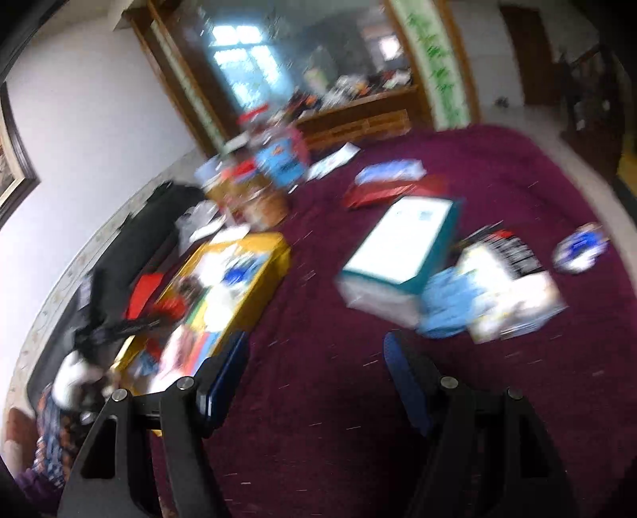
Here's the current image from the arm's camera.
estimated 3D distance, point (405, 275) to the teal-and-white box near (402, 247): 3.6cm.
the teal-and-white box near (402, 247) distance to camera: 22.3cm.
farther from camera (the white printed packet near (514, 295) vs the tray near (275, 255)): The tray.
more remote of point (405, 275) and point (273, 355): Point (273, 355).
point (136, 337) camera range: 34.1cm.
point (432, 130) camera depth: 54.9cm.
